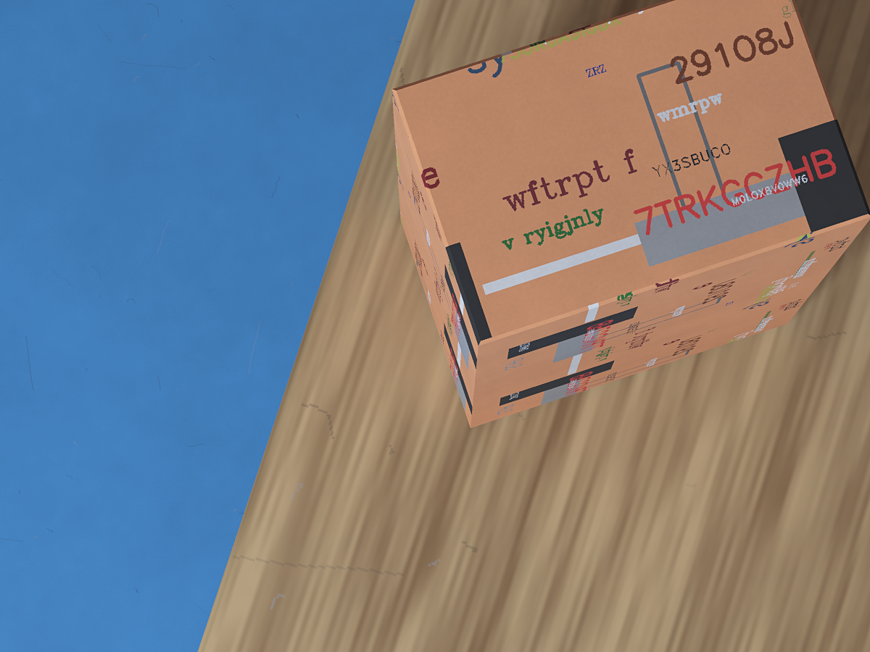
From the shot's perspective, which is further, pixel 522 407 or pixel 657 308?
pixel 522 407

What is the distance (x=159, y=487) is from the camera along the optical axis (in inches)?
63.87

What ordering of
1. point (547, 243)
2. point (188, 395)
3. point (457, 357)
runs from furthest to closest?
point (188, 395)
point (457, 357)
point (547, 243)

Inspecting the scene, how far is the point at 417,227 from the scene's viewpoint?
2.499 feet

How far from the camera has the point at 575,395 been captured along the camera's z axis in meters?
0.83

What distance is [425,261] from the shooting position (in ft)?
2.56

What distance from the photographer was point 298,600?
2.710 feet

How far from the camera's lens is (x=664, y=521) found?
829 millimetres

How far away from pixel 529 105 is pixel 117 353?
0.98 m

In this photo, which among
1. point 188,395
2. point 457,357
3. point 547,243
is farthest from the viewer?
point 188,395

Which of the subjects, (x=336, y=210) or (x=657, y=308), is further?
(x=336, y=210)

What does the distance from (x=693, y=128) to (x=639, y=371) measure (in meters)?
0.17

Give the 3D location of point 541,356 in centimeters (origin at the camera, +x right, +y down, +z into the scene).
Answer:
(2.5, 0.7, 72.5)

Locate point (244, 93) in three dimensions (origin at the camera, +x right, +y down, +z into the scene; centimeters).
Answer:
(-10.4, -12.7, 165.3)

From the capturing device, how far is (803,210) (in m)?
0.67

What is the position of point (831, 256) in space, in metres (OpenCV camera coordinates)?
(0.095, -0.017, 0.719)

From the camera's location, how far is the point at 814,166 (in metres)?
0.67

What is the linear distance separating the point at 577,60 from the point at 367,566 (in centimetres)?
20.2

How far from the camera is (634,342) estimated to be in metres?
0.76

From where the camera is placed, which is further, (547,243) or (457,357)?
(457,357)

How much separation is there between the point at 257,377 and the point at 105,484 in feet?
0.33

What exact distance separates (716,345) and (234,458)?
816mm

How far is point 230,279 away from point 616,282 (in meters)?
0.98
